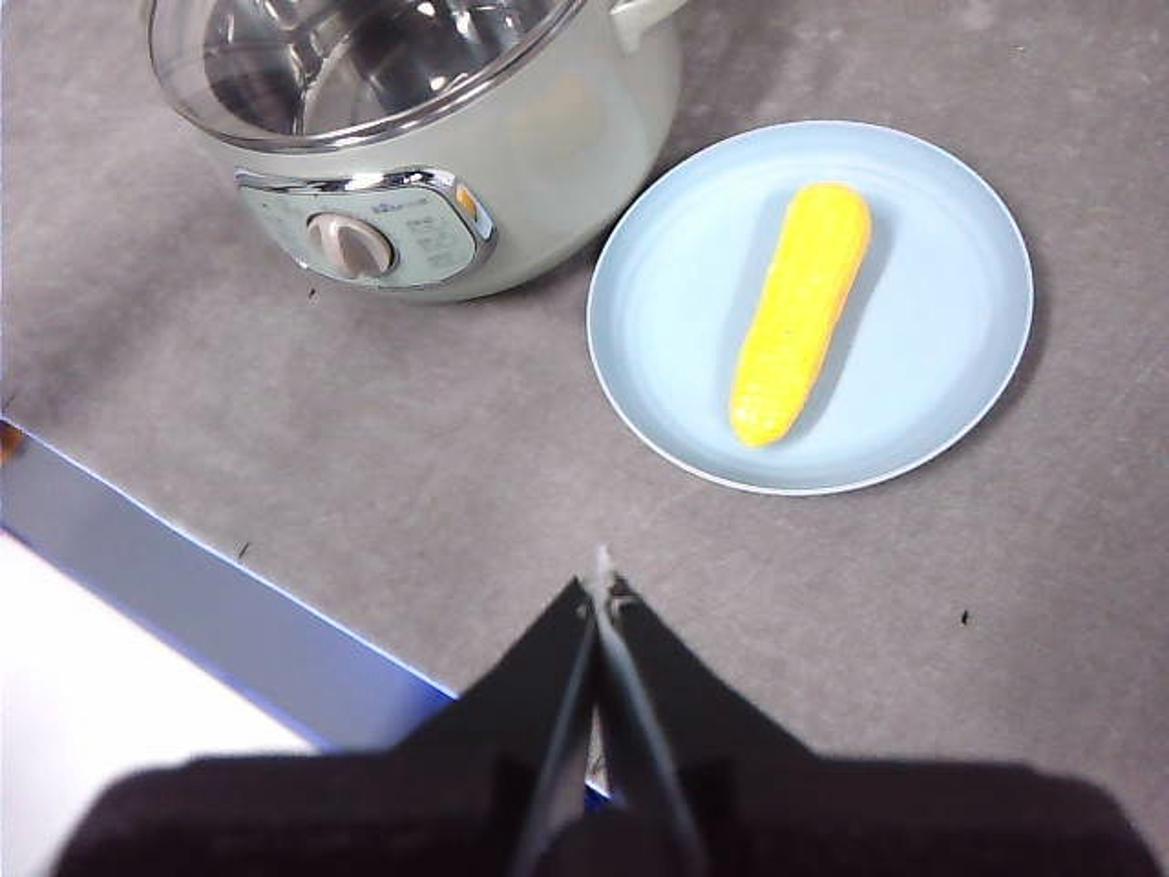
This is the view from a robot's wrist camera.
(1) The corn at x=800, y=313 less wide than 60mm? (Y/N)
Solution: Y.
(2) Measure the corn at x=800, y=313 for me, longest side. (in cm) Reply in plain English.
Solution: Lengthwise, the corn at x=800, y=313 comes in at around 12.9cm.
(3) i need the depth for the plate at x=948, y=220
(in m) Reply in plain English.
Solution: The plate at x=948, y=220 appears at a camera distance of 0.396m.
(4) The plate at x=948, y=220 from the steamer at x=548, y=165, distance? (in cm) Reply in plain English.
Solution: distance from the plate at x=948, y=220 to the steamer at x=548, y=165 is roughly 19.3cm
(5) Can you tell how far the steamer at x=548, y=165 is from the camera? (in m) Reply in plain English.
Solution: Looking through the camera, the steamer at x=548, y=165 is about 0.376m away.
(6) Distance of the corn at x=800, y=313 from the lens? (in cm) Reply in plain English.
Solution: Measured from the camera, the corn at x=800, y=313 is 36.3cm away.
